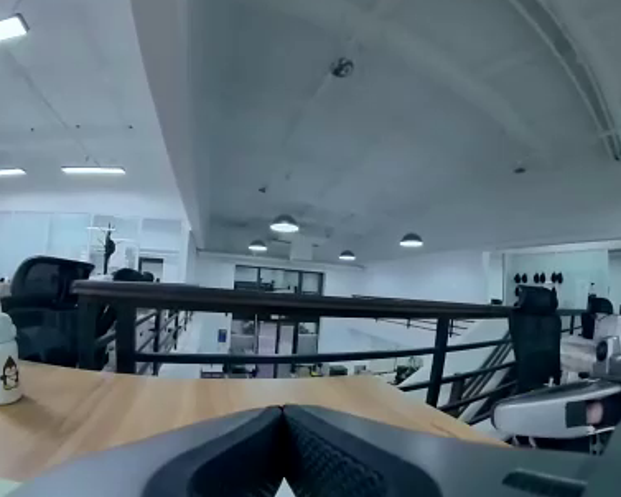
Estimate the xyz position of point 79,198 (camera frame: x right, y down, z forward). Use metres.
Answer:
(-4.362, -1.161, 3.655)

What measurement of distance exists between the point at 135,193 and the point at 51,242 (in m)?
1.890

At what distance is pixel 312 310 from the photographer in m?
0.879

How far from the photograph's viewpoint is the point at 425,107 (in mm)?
3115

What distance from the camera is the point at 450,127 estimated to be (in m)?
3.461

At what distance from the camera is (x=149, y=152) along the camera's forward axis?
152.92 inches

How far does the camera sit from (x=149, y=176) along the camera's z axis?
163.59 inches

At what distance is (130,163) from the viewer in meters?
3.898

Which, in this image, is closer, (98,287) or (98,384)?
(98,384)

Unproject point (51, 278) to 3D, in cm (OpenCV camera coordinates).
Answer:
(-86.0, 6.9, 57.4)

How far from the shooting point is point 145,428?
31.4 centimetres

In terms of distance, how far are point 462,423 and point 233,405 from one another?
21.30 inches

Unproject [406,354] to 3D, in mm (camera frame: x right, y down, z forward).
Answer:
(458, 481, 1079)

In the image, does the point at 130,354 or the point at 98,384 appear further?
the point at 130,354

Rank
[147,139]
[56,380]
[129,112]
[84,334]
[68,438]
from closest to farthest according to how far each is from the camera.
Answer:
1. [68,438]
2. [56,380]
3. [84,334]
4. [129,112]
5. [147,139]

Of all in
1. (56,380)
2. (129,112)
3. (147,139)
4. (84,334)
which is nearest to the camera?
(56,380)

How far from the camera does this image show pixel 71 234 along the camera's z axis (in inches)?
135.46

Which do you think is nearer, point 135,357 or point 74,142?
point 135,357

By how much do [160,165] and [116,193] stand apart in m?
1.070

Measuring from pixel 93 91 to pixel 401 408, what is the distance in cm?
440.5

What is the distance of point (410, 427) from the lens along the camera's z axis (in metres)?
0.454

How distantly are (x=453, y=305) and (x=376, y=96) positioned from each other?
2803 millimetres

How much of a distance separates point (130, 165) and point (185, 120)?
332.6 cm
